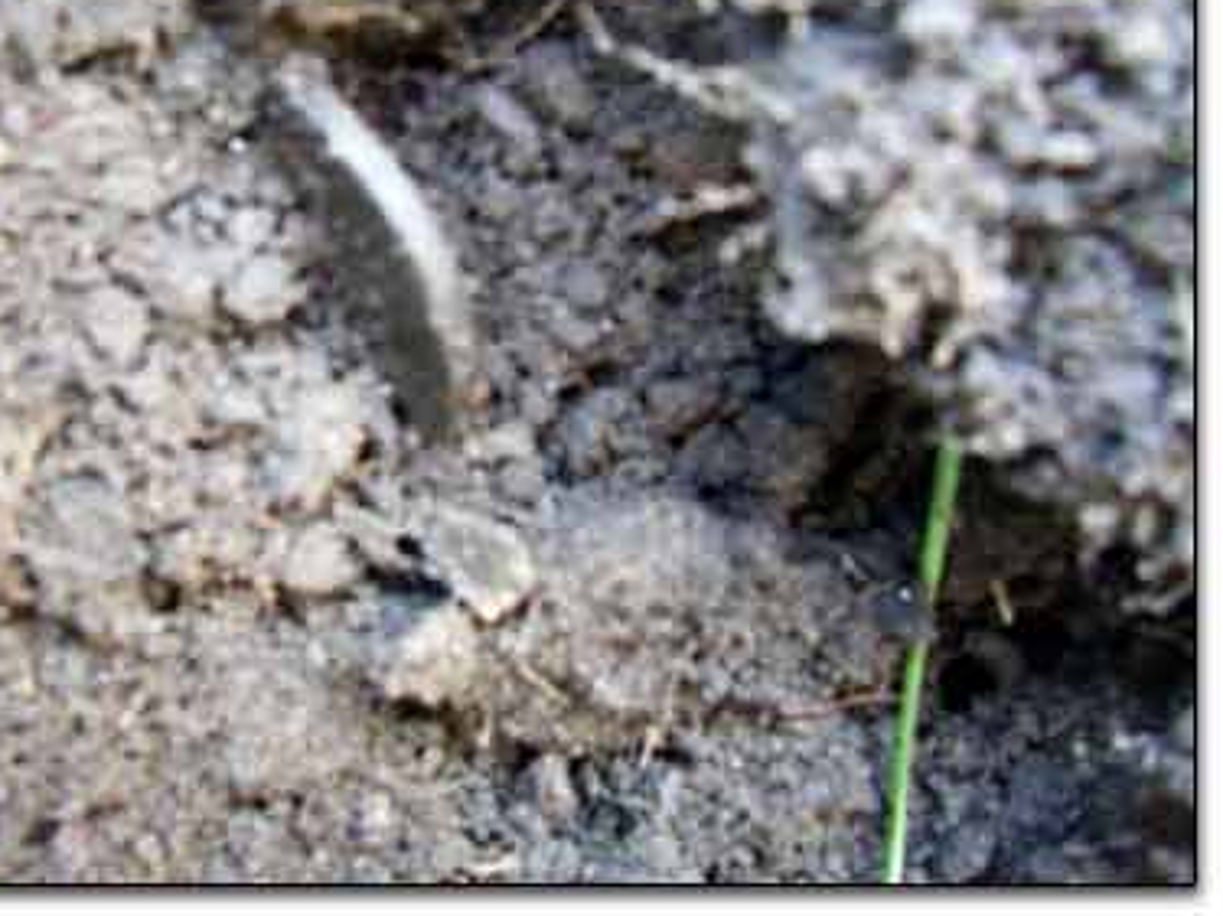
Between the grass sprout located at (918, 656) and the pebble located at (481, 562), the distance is 2.7 centimetres.
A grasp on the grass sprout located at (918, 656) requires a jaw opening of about 0.1 centimetres.
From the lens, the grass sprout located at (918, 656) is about 15.8 centimetres away.
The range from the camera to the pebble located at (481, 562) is 15.4 centimetres.
